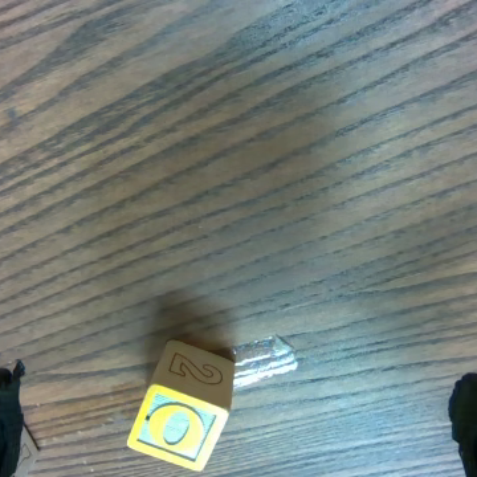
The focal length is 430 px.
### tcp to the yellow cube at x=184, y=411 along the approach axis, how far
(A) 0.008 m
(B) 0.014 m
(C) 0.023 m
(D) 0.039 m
D

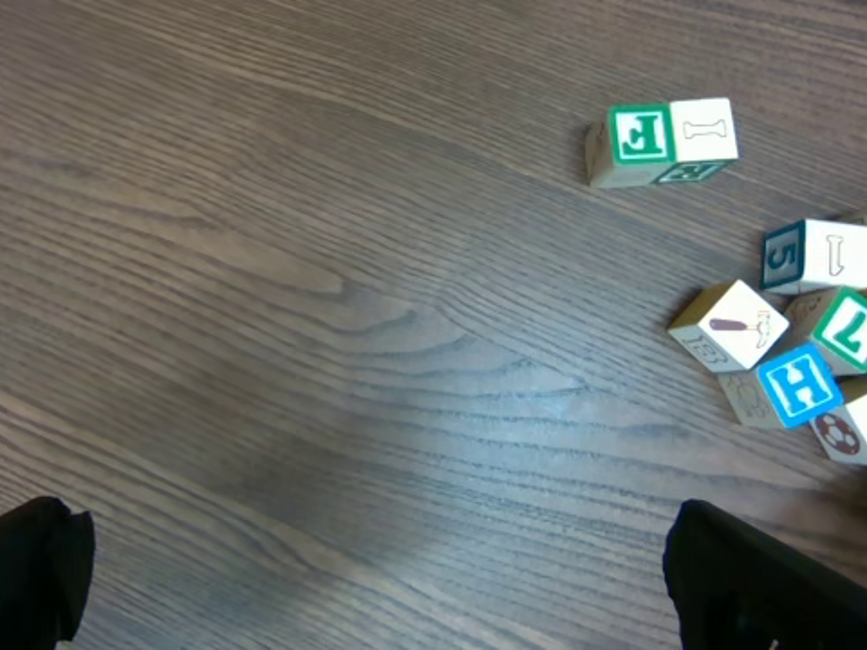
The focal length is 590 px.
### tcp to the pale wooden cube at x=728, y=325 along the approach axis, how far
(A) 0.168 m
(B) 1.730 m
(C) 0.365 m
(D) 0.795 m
A

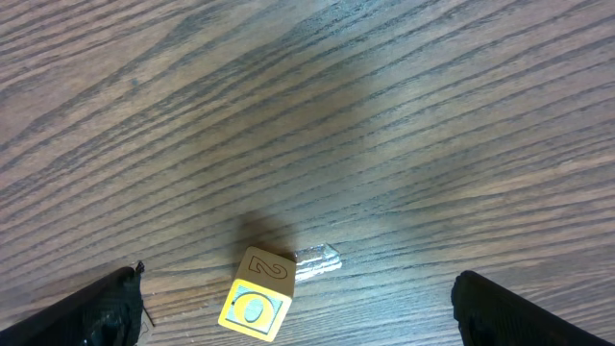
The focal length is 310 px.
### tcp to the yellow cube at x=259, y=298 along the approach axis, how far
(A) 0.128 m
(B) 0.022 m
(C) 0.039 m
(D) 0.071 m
C

